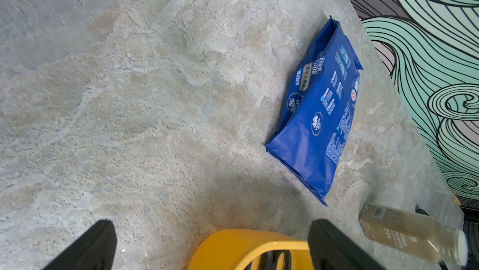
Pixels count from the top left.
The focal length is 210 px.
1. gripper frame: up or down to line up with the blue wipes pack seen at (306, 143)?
Move the gripper down.
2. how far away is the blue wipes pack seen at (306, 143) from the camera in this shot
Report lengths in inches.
Estimated at 9.7 in.
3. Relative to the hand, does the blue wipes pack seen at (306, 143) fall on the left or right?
The blue wipes pack seen at (306, 143)? right.
